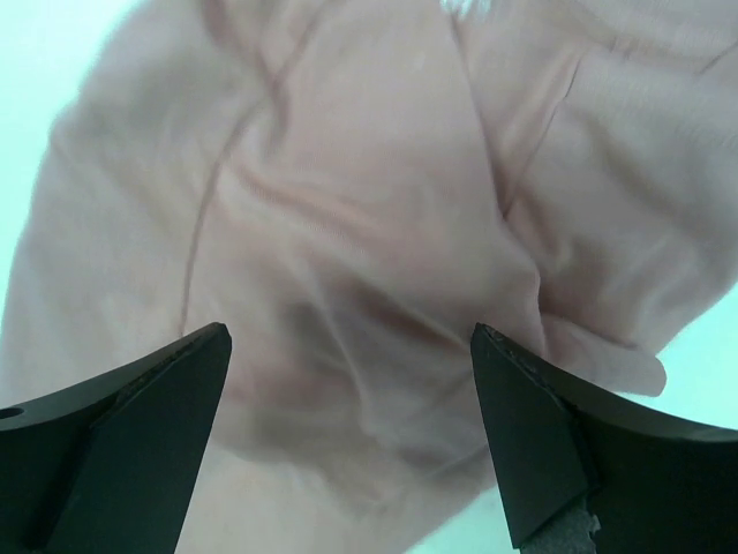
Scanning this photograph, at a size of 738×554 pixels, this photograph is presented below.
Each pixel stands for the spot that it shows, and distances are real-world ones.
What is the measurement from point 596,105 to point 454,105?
0.043m

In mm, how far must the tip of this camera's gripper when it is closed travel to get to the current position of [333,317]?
23

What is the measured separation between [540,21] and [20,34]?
0.207 m

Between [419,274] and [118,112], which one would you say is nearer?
[419,274]

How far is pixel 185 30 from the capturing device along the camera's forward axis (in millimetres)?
166

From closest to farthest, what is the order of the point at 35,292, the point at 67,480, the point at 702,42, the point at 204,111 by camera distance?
the point at 67,480 → the point at 702,42 → the point at 204,111 → the point at 35,292

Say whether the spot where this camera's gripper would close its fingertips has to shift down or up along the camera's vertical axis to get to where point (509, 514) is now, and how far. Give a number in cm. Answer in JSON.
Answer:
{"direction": "down", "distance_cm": 4.1}

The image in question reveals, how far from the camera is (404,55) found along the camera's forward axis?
0.153m

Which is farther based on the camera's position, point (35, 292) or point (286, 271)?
point (35, 292)

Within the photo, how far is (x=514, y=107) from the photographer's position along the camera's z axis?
14.6 cm

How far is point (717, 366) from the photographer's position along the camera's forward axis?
157 mm

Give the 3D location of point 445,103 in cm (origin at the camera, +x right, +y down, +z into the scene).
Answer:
(2.6, -6.1, 15.1)

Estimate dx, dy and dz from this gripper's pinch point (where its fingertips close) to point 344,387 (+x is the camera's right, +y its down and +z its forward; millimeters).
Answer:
(-4, 24, 27)

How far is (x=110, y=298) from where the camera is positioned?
0.205m

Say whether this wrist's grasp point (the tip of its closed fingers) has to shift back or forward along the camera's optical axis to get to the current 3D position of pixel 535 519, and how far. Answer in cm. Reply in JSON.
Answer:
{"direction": "back", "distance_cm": 5.5}

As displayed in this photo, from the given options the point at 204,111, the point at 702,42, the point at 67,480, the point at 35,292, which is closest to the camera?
the point at 67,480

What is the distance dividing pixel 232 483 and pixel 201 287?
9.1 centimetres

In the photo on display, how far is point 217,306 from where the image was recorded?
188mm

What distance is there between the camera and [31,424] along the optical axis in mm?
65

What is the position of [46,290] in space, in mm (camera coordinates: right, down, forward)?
(-155, 3, 214)

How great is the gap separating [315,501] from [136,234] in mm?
138

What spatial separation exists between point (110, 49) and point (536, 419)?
201mm

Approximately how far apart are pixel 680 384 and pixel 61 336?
0.878 ft

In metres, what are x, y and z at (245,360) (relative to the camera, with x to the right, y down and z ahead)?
(-0.051, 0.032, 0.186)

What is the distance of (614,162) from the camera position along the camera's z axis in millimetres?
140

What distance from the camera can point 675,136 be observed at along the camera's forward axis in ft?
0.439

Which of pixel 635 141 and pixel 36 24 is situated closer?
pixel 635 141
